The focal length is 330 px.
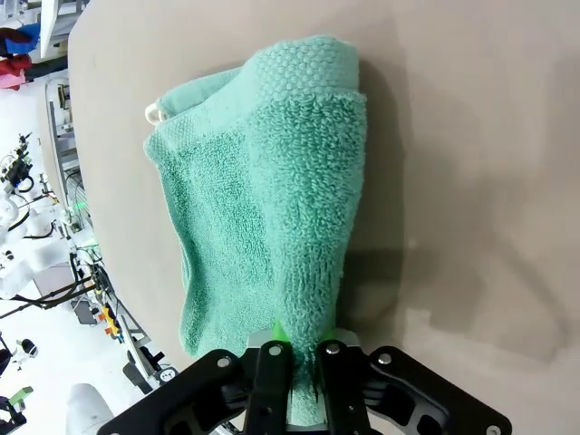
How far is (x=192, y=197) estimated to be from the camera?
0.659ft

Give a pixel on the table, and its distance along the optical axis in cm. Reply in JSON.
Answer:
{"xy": [471, 136], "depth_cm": 9.7}

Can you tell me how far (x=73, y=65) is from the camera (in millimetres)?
453

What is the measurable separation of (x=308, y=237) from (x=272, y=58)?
0.212ft

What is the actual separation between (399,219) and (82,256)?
1.74 m

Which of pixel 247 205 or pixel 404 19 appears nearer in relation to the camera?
pixel 404 19

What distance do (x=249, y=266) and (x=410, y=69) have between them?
0.420 feet

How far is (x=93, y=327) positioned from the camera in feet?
8.10

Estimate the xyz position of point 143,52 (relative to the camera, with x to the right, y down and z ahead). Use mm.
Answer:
(-128, -148, 238)

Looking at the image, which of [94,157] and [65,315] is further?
[65,315]

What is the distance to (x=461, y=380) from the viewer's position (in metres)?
0.13

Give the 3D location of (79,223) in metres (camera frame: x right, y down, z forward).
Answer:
(-1.218, -0.001, 1.619)

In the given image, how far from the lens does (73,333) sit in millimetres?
2347

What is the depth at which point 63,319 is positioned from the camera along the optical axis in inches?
92.36

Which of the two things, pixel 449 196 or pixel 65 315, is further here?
pixel 65 315

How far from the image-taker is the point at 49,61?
3155mm

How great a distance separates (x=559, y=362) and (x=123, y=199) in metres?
0.45

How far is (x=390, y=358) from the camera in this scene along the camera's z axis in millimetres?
103
